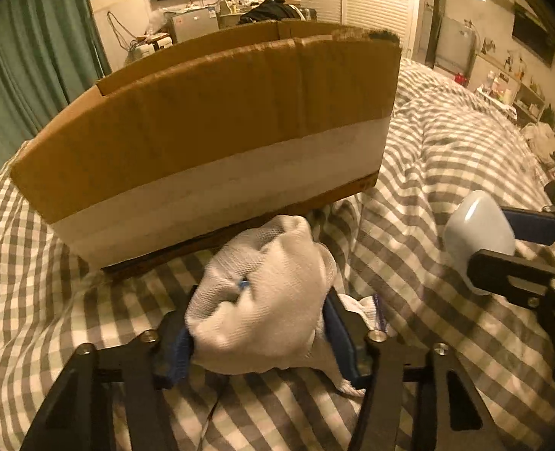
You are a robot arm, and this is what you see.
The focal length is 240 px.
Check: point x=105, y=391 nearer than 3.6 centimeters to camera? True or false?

False.

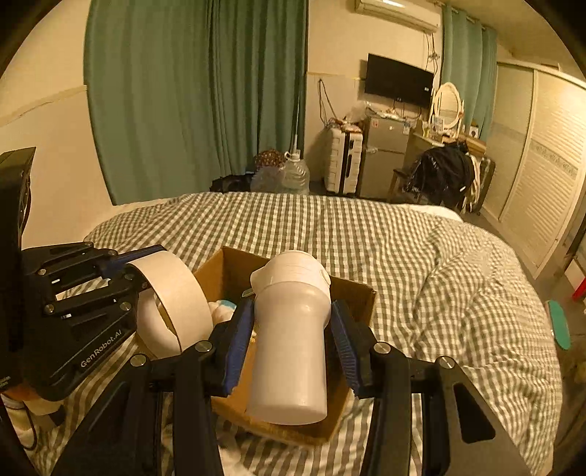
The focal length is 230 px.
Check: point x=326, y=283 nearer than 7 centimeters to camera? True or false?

False.

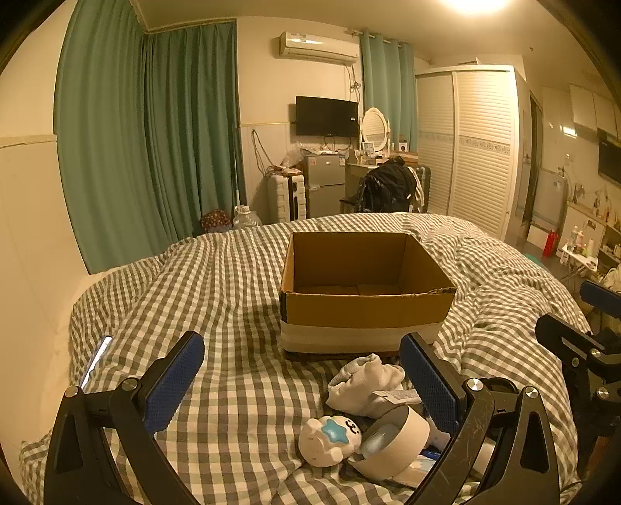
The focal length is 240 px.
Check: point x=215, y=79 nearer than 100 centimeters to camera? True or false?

False.

